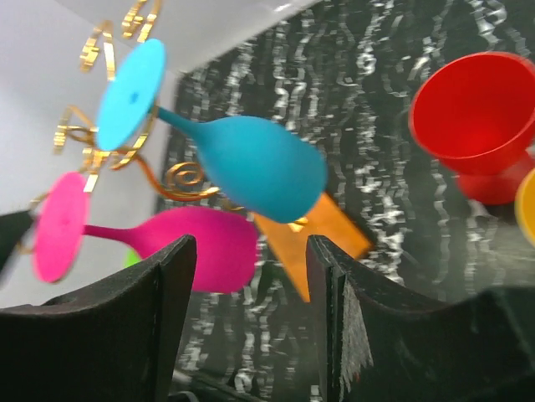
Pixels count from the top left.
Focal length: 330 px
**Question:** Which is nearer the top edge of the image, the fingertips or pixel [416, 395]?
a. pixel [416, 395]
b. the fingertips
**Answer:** b

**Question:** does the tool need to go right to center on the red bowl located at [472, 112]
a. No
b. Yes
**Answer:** b

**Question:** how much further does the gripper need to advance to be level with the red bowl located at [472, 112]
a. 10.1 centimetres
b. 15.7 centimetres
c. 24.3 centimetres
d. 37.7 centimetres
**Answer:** b

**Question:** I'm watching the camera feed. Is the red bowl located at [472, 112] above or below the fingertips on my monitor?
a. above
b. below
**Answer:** a

